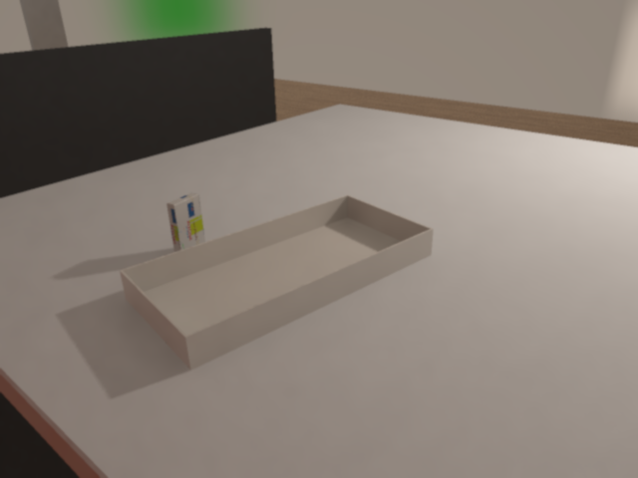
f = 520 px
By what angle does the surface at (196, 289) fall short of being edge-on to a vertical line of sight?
90 degrees
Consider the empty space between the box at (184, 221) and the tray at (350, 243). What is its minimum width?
3.2 centimetres
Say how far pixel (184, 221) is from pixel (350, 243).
15.8 centimetres
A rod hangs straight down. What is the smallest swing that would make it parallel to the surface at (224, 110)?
0 degrees
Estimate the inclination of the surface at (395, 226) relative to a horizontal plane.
90 degrees
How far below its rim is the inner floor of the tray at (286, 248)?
2.5 centimetres
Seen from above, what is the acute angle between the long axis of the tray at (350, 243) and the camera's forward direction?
51 degrees
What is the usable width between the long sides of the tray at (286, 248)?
11.2 centimetres
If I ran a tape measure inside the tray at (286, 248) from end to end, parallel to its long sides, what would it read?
24.2 centimetres
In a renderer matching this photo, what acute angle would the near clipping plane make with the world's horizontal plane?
64 degrees
